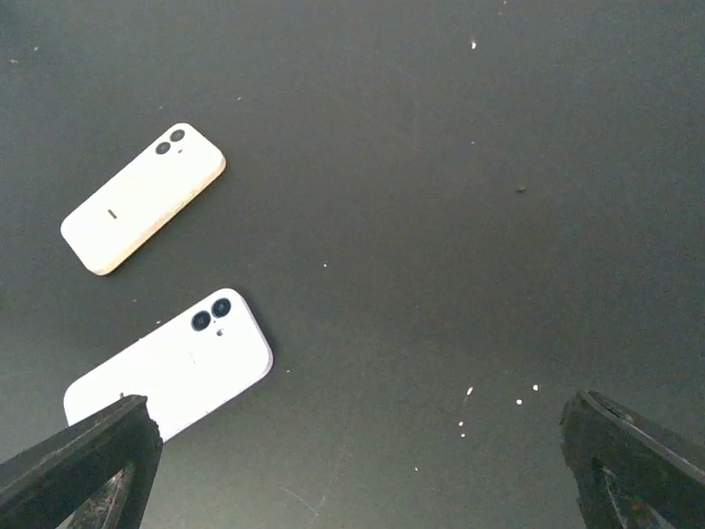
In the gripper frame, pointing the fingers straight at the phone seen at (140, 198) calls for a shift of 19.1 cm left and 4.0 cm down.
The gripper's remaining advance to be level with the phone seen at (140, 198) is 29.1 cm.
